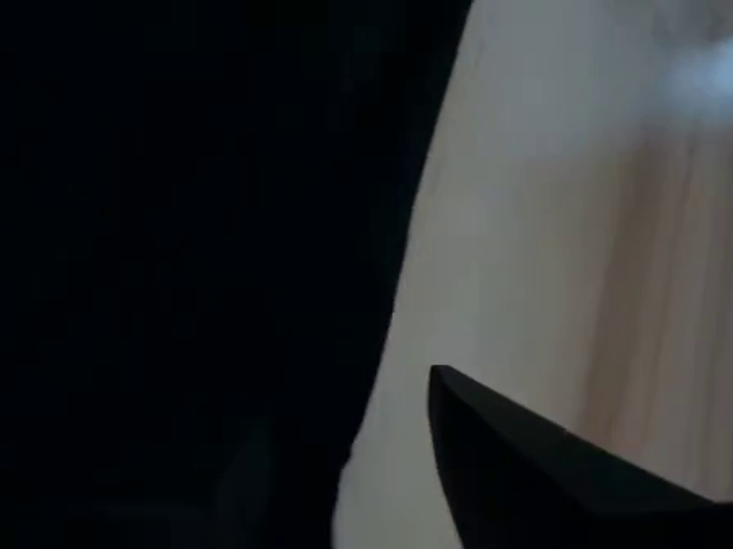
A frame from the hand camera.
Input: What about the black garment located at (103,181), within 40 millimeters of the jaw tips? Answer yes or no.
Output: No
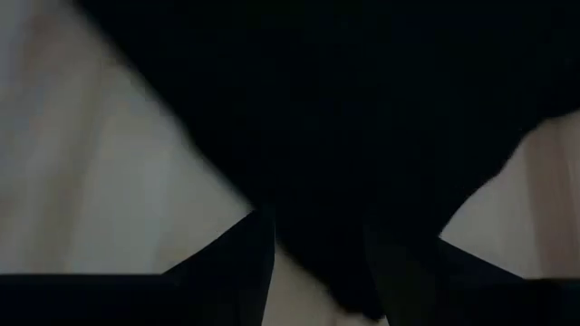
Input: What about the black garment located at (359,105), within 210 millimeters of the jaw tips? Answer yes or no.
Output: Yes
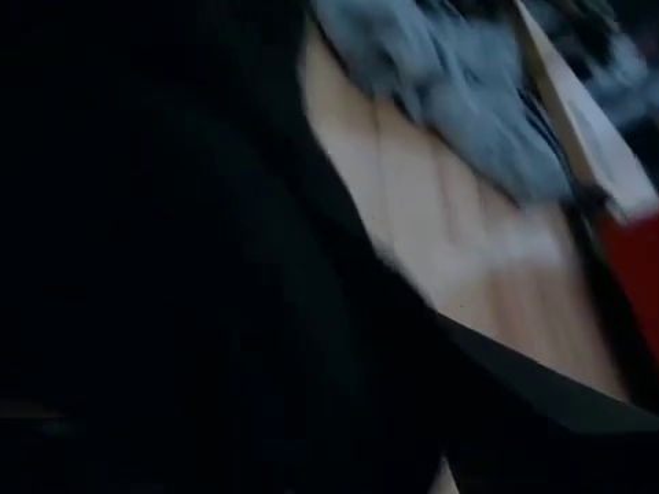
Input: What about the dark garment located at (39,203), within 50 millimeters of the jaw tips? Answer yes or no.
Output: No
